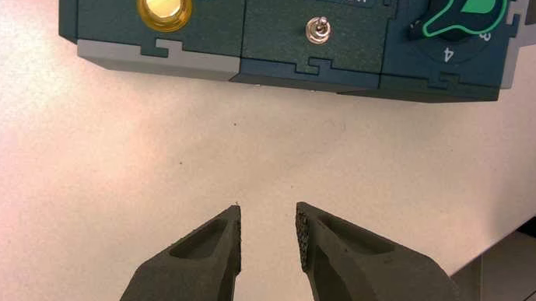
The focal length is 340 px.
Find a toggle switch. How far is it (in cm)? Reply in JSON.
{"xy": [318, 29], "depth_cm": 22.5}
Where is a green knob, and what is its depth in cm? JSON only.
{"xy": [466, 6], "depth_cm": 21.9}
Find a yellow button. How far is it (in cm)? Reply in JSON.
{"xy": [162, 0], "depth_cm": 20.0}
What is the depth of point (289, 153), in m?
0.323
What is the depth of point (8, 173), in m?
0.285
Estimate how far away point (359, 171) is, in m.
0.338
